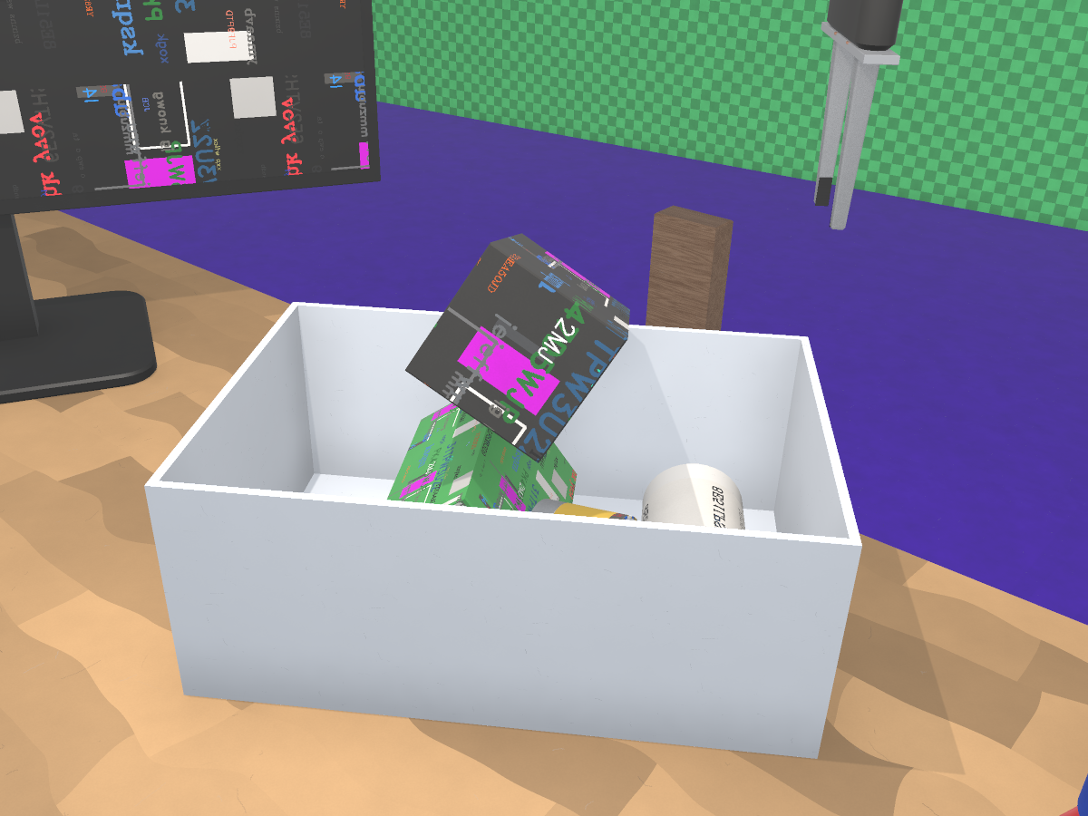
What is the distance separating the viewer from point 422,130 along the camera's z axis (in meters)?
4.429

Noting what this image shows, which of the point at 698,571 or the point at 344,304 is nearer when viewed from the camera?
the point at 698,571

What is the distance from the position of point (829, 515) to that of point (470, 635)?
0.556 feet

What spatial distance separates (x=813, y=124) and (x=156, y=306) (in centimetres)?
335.1

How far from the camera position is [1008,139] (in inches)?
138.27

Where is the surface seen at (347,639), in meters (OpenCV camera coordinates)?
(-0.089, 0.105, 0.478)

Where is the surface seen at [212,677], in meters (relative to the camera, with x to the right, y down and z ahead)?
(-0.157, 0.128, 0.499)

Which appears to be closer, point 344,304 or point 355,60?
point 355,60

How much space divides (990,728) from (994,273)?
2.924 meters

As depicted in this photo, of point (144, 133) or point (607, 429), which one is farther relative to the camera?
point (144, 133)

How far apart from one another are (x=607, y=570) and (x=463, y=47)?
4377 millimetres

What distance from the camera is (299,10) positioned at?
30.60 inches

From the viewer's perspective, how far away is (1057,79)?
3366 mm

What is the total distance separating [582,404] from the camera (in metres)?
0.629

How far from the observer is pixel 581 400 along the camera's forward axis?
46.9 cm

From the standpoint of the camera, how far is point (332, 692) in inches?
19.48

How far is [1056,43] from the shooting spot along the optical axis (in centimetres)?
332.6

